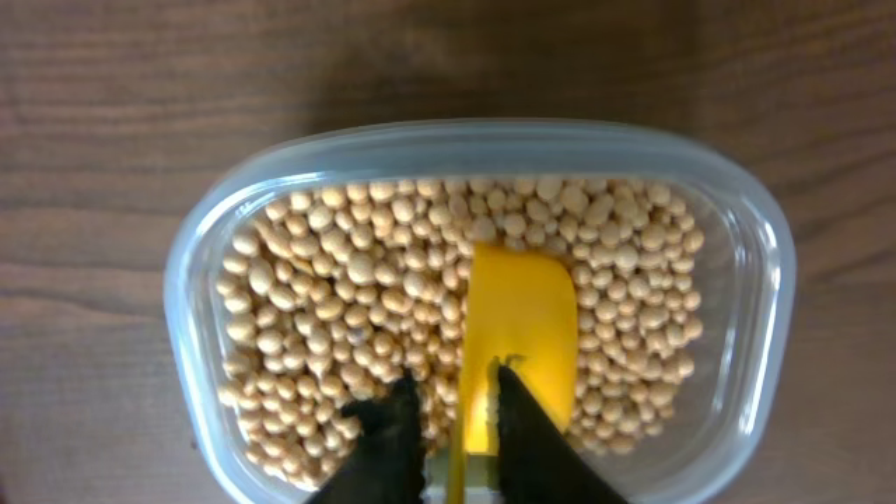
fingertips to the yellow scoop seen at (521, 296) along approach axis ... 3.3 cm
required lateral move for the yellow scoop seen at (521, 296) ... right
